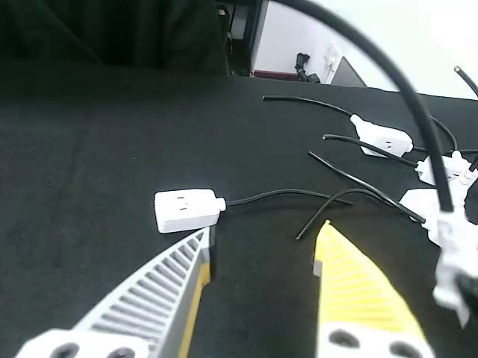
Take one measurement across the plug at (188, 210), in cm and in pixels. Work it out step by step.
True span ~ 5.6 cm
Endpoints: (155, 213), (225, 207)
Apparent span = sqrt((225 - 155)**2 + (213 - 207)**2) = 70 px
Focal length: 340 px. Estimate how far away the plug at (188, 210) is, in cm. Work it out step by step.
Depth = focal length * true span / apparent span = 340 * 5.6 / 70 = 27.2 cm
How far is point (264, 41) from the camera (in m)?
1.531
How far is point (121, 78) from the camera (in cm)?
40.7
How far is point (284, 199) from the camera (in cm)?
31.6
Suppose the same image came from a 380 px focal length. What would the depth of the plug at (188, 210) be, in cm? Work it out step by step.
Depth = focal length * true span / apparent span = 380 * 5.6 / 70 = 30.4 cm
